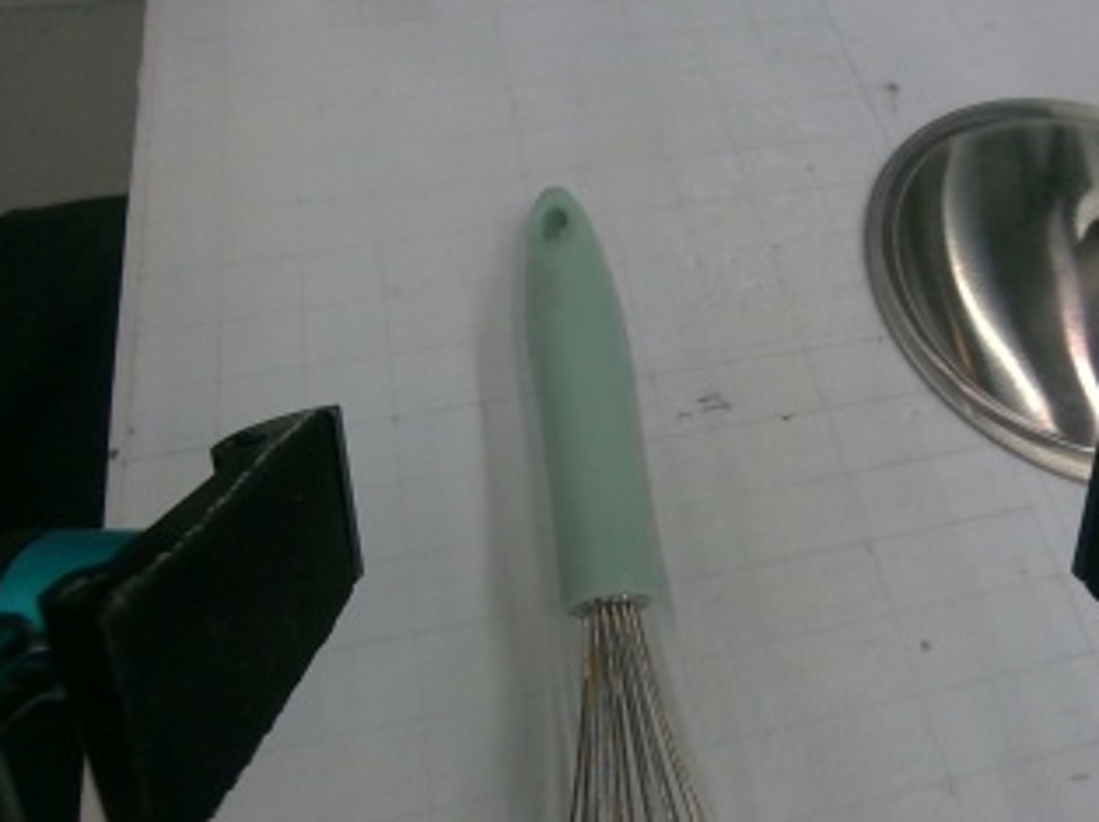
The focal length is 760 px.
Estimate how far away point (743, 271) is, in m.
0.23
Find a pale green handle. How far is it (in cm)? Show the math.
Pixel: (575, 316)
Opposite edges: (539, 403), (633, 391)
Size in the image = √((633 − 539)² + (403 − 391)²) = 95 px
Real size ≈ 2.4 cm
Depth = focal length × real size ÷ size in the image = 760 × 2.4 ÷ 95 = 19.2 cm
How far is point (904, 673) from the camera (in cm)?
18.4
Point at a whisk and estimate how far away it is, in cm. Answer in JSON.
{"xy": [631, 781], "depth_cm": 17.1}
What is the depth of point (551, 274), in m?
0.20
